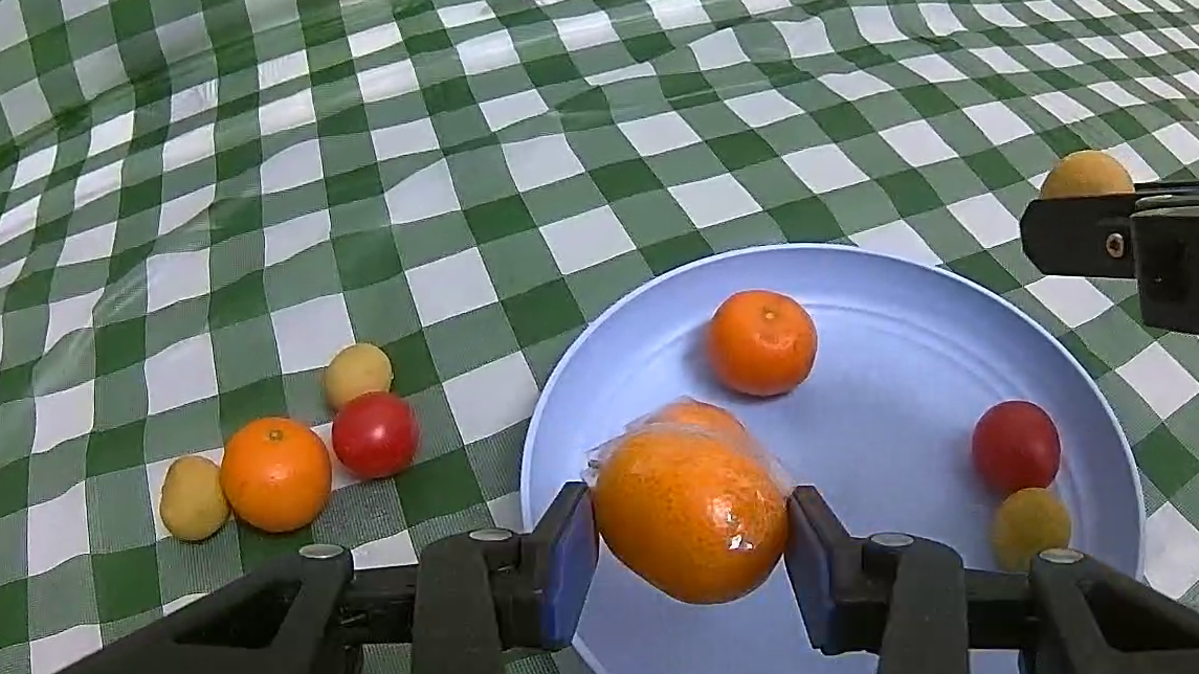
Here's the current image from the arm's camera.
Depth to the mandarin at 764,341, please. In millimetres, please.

~256 millimetres.

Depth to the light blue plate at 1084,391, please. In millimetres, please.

~249 millimetres.

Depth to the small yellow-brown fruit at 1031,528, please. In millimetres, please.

~214 millimetres.

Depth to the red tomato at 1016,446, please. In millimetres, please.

~234 millimetres.

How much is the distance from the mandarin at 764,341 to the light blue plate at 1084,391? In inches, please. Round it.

~5 inches.

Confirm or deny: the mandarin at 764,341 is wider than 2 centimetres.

Yes.

